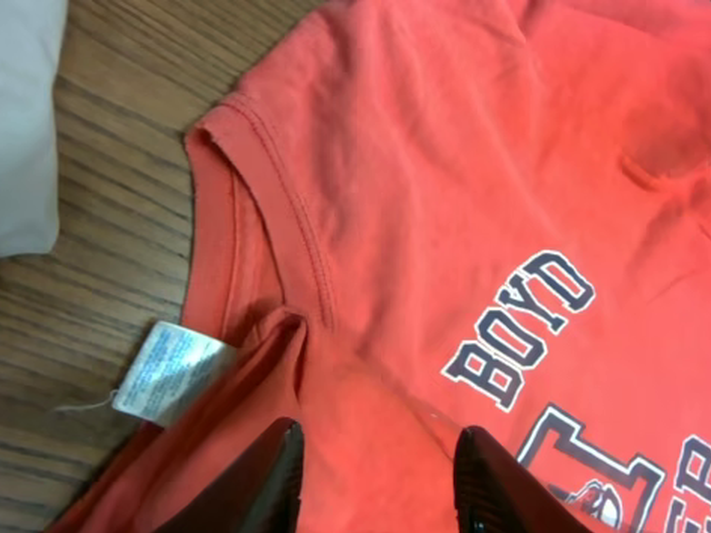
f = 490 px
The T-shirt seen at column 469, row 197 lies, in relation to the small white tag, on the right side of it in the image.
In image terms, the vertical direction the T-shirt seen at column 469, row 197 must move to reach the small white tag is down.
